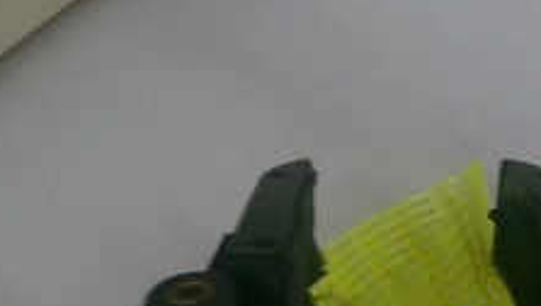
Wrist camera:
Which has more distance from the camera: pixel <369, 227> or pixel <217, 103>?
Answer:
Pixel <217, 103> is the farther one.
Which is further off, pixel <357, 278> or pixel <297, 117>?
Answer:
Pixel <297, 117> sits farther back.
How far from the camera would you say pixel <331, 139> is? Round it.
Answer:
Approximately 6 inches.
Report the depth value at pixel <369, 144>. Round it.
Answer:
Pixel <369, 144> sits about 6 inches away.
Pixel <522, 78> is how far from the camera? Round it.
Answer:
It's roughly 6 inches from the lens.
